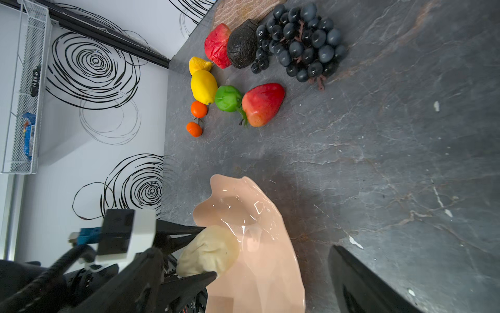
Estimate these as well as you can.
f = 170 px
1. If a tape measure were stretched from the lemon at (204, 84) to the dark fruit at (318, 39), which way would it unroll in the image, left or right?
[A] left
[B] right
[B]
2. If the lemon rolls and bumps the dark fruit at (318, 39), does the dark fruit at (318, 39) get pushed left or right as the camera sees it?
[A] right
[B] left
[A]
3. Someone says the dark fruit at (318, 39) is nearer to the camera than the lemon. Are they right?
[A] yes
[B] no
[A]
